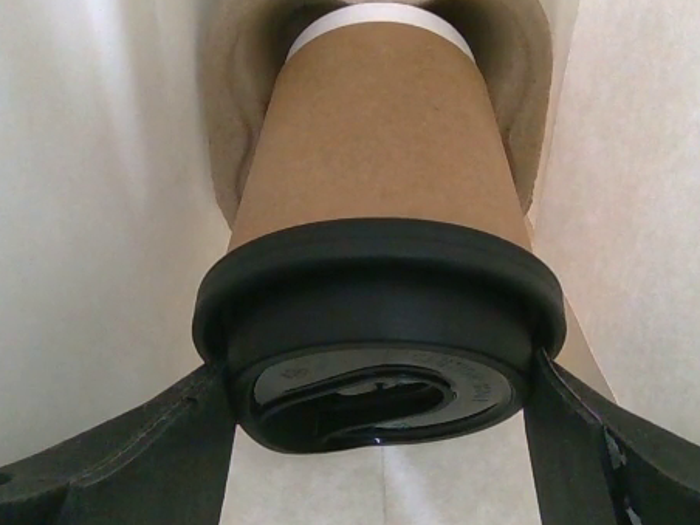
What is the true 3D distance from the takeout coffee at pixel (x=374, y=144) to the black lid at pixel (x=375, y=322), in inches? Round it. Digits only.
2

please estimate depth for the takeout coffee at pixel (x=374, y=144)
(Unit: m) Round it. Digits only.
0.15

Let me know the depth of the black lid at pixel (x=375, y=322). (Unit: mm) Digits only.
119

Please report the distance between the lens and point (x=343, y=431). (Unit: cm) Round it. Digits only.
15

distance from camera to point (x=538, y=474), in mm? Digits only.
132

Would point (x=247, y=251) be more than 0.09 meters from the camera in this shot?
Yes.

